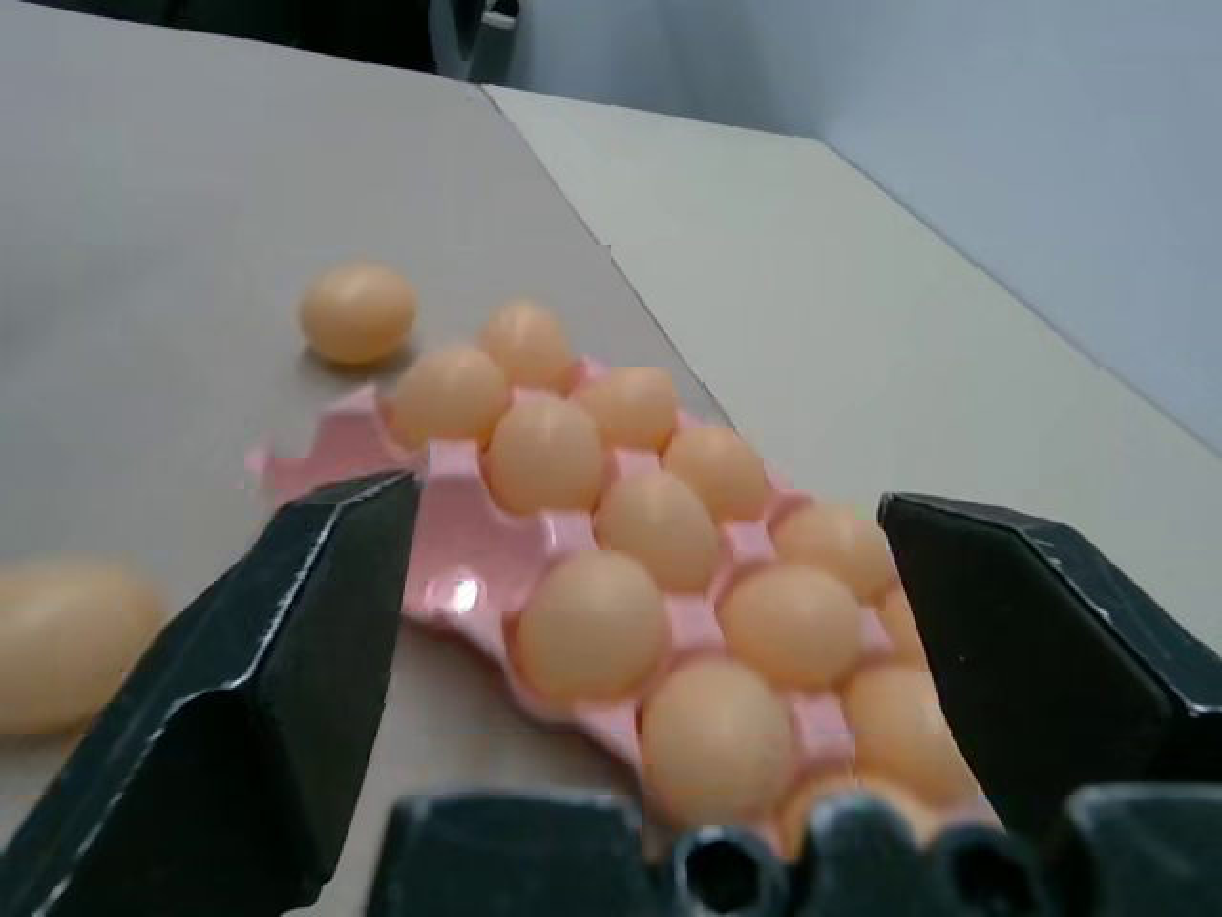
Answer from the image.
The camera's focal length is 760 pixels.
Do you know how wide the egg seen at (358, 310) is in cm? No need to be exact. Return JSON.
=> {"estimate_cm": 4}
